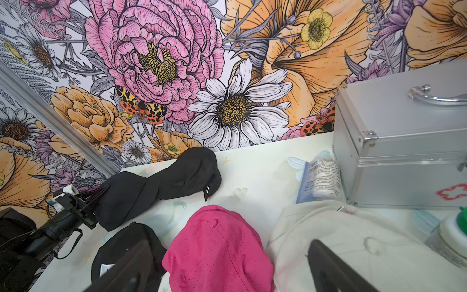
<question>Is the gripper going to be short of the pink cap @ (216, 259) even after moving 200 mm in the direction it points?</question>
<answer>no</answer>
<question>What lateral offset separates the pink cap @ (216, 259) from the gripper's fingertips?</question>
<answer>0.021 m left</answer>
